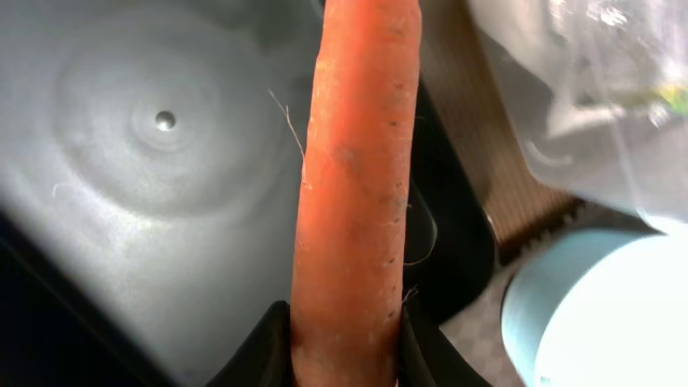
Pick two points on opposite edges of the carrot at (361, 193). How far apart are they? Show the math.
Actual size ≈ 2.4 cm
Endpoints: (301, 189), (406, 197)
Apparent size = sqrt((406 - 301)^2 + (197 - 189)^2) = 105 px
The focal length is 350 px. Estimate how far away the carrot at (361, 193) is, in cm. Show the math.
Distance = focal length * actual size / apparent size = 350 * 2.4 / 105 = 8.0 cm
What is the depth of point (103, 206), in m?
0.15
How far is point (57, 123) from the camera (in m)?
0.14
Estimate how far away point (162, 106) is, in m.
0.15
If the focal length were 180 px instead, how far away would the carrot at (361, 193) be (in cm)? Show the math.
Distance = focal length * actual size / apparent size = 180 * 2.4 / 105 = 4.1 cm
